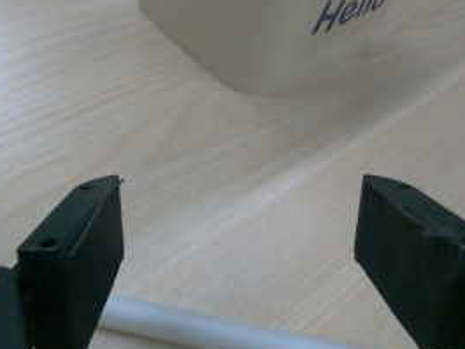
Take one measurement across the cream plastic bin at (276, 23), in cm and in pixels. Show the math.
True span ≈ 15.1 cm
Edges: (162, 28), (378, 28)
Span in the image = 378 - 162 = 216 px
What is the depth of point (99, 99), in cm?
22.0
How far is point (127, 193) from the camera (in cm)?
18.4
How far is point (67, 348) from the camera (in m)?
0.07
